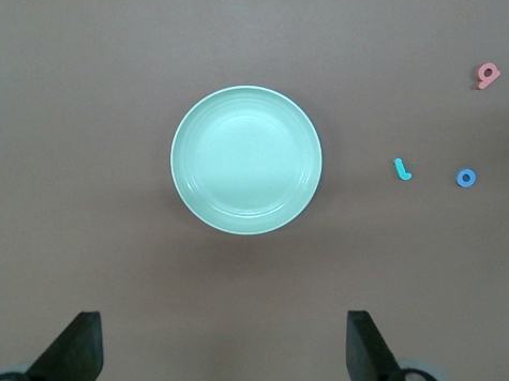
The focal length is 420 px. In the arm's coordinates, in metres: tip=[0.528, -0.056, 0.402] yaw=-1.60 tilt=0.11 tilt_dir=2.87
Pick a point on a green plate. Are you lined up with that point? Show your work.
Green plate: at (246, 153)
Going straight down, the gripper lands at: (252, 150)
Offset right in the picture ≈ -0.007 m
Offset up in the picture ≈ -0.003 m
Picture right, in the arm's axes = (cos(yaw), sin(yaw)) = (cos(-1.60), sin(-1.60)) = (-0.029, -1.000)
Picture up, in the arm's axes = (-sin(yaw), cos(yaw)) = (1.000, -0.029)
Move = offset right × picture right + offset up × picture up = -0.007 × (-0.029, -1.000) + (-0.003) × (1.000, -0.029) = (-0.003, 0.007) m
New position = tip + move = (0.528, -0.056) + (-0.003, 0.007) = (0.525, -0.049) m
Length of the move = √((-0.003)² + 0.007²) = 0.008 m
Lined up (within 0.02 m)? 0.008 < 0.02, so yes
